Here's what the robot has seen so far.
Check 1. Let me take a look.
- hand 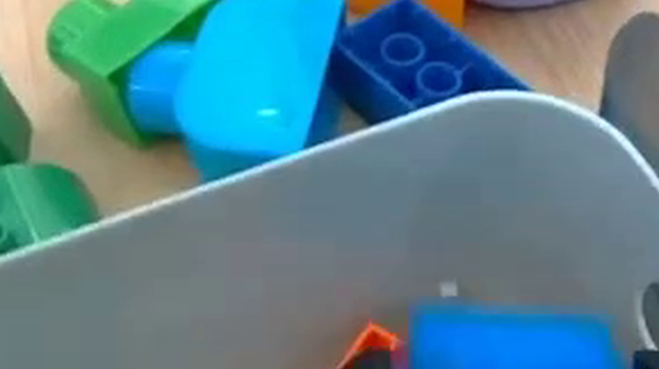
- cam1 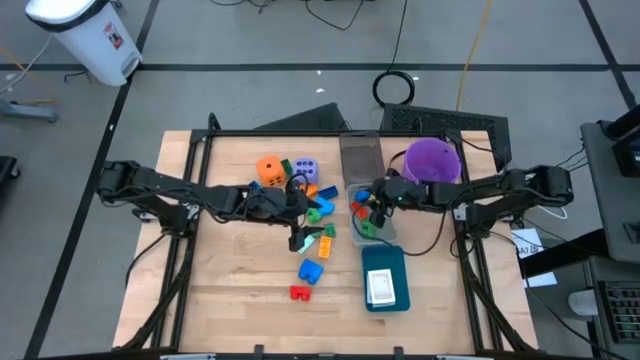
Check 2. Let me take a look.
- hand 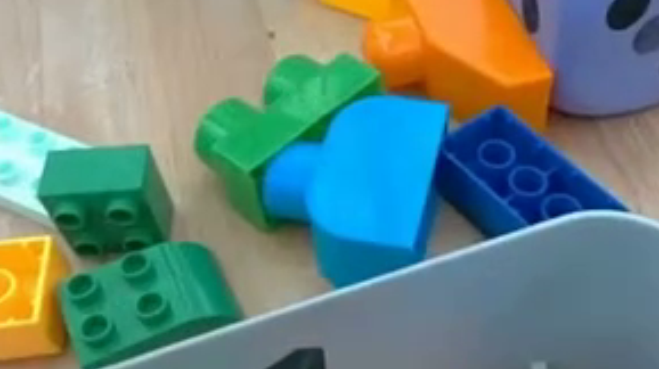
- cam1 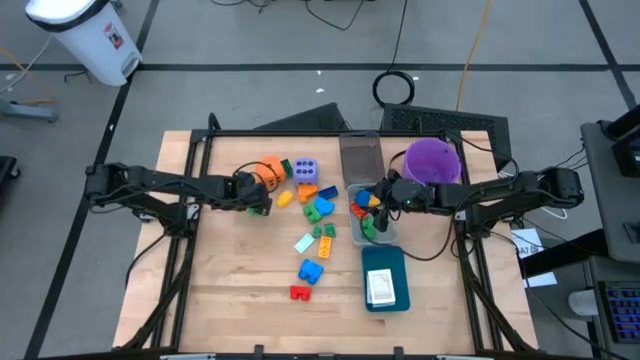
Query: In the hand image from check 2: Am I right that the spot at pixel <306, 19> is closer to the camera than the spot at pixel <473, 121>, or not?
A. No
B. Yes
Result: A
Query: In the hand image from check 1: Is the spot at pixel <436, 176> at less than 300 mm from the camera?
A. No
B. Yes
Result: B
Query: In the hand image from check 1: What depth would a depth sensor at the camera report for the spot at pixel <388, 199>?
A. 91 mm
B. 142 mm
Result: B
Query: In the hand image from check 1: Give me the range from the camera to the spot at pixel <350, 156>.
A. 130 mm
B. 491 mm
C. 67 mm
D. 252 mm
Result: A
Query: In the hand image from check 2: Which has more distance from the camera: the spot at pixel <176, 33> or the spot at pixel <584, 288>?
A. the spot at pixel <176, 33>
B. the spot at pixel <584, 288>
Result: A
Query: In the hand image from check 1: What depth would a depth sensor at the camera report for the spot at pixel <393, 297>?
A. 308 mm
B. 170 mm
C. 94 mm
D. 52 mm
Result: B
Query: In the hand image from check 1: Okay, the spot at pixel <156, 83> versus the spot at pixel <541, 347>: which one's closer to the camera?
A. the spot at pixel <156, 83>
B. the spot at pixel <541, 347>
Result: B
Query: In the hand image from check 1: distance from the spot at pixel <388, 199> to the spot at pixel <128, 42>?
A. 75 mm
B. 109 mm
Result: B
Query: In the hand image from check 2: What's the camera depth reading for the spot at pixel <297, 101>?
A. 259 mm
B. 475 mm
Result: A
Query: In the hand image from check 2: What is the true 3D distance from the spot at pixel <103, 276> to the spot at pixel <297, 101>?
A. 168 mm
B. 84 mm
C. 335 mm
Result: B
